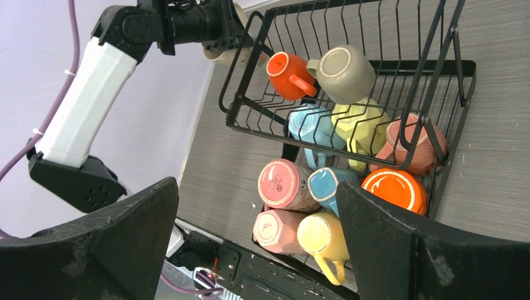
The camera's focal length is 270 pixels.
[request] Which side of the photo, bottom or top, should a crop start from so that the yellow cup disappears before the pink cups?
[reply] Bottom
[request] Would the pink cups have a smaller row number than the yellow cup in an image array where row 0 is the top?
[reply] Yes
